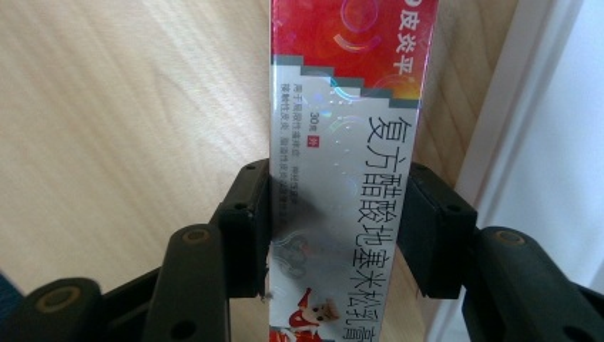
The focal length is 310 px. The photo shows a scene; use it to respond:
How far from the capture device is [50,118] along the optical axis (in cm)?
12.6

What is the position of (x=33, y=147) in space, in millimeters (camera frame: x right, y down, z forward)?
(-113, -10, 130)

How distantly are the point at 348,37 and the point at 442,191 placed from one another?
0.149 ft

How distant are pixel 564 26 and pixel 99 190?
7.61 inches

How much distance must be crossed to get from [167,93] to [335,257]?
0.089 m

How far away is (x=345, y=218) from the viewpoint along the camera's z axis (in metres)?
0.090

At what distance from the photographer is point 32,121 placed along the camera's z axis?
126 millimetres

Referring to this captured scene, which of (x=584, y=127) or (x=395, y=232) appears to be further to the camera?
(x=584, y=127)

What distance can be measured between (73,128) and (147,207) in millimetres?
43

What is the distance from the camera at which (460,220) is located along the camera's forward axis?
0.070 m

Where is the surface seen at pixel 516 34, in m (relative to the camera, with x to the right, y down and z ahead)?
(0.077, -0.049, 0.110)

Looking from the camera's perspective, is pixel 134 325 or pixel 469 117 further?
pixel 469 117

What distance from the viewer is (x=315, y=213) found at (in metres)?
0.090

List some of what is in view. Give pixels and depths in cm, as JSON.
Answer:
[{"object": "white tray", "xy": [542, 143], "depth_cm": 12.2}, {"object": "table", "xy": [130, 107], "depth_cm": 12.3}]

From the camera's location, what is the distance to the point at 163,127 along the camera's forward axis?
4.95 inches

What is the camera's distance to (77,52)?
11.8cm

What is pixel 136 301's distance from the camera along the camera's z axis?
0.064m

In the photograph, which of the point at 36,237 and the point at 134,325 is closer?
the point at 134,325
